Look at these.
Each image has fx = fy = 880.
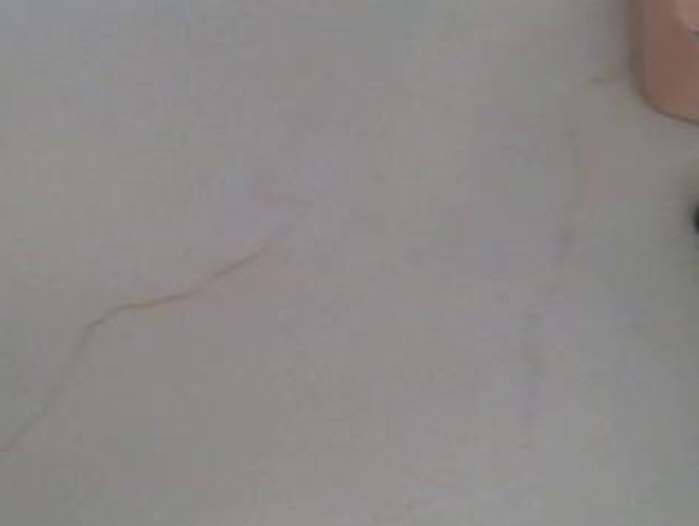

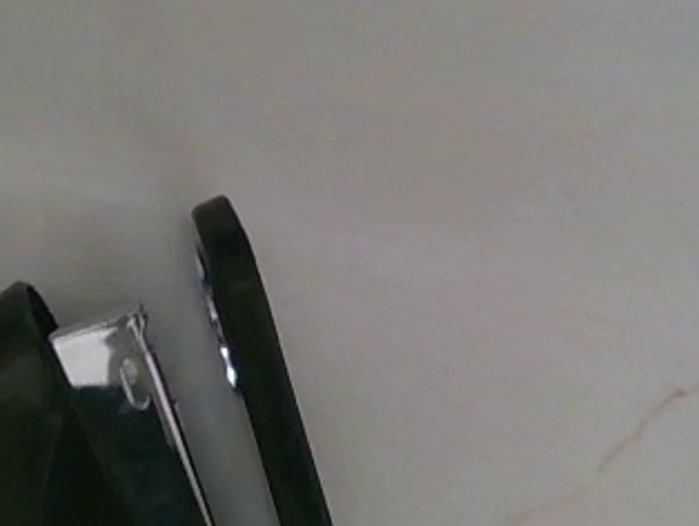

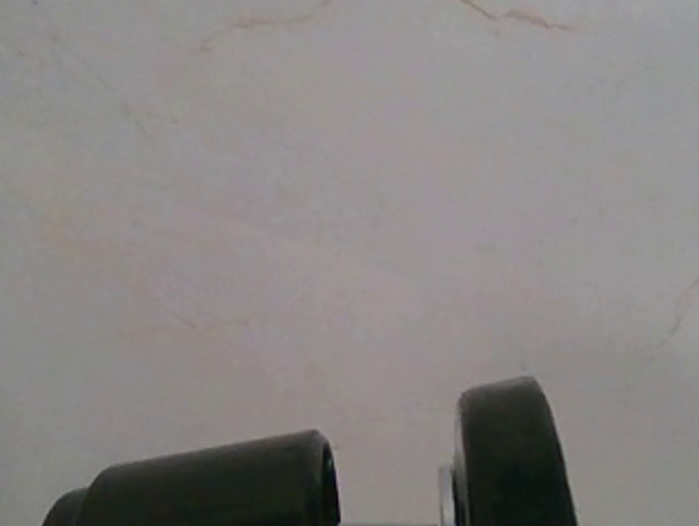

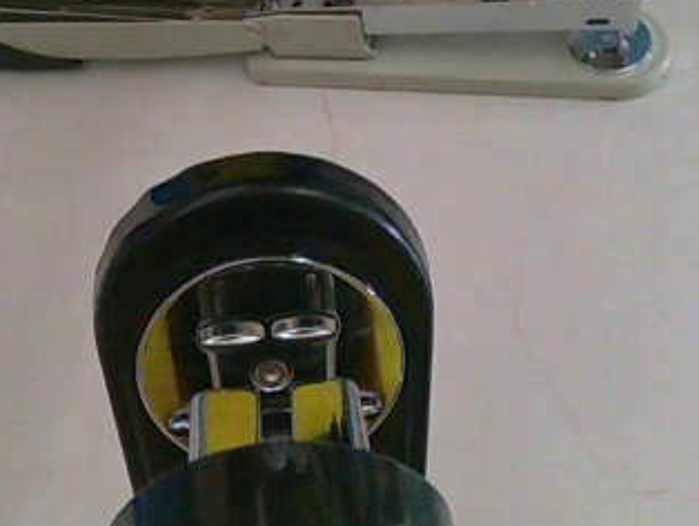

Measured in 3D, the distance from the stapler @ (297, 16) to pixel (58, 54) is 10.4cm.
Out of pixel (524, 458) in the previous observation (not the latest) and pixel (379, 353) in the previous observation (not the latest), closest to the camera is pixel (524, 458) in the previous observation (not the latest).
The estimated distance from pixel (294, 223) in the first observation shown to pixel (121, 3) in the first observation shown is 12.9cm.
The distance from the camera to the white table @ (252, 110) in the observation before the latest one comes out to 21.3cm.
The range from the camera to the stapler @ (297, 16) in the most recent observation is 31.7cm.
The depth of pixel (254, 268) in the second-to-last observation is 21.2cm.
